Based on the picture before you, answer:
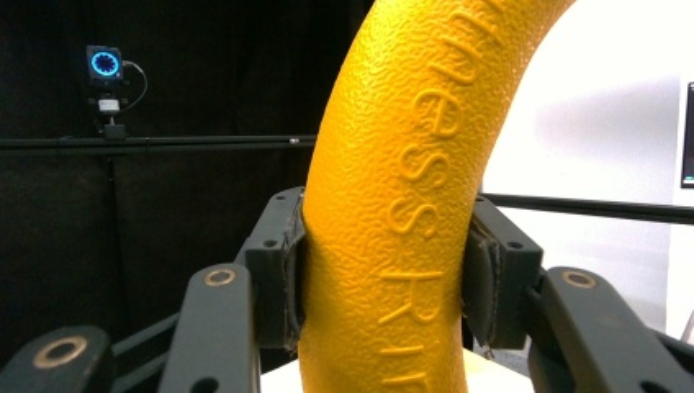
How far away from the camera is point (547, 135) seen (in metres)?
1.260

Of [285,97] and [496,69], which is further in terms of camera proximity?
[285,97]

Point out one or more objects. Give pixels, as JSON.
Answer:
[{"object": "ring", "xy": [410, 189]}]

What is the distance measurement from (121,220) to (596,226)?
4.907 feet

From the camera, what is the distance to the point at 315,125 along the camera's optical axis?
126.0cm

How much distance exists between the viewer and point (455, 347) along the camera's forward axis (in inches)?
3.29

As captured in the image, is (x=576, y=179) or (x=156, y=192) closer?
(x=156, y=192)

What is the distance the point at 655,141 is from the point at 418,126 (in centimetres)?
145.9

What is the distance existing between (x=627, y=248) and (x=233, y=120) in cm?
136.1

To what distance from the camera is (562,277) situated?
7.1cm

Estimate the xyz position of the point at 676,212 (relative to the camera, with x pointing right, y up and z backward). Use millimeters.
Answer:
(765, -34, -814)

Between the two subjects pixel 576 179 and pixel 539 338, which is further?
pixel 576 179

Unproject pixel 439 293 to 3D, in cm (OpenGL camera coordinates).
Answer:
(2.1, -2.1, -7.9)

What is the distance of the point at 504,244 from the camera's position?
0.248ft

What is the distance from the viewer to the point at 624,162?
1179 mm

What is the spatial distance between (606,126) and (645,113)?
107mm

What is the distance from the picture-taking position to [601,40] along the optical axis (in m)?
1.137

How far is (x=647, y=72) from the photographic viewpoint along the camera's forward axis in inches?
43.49
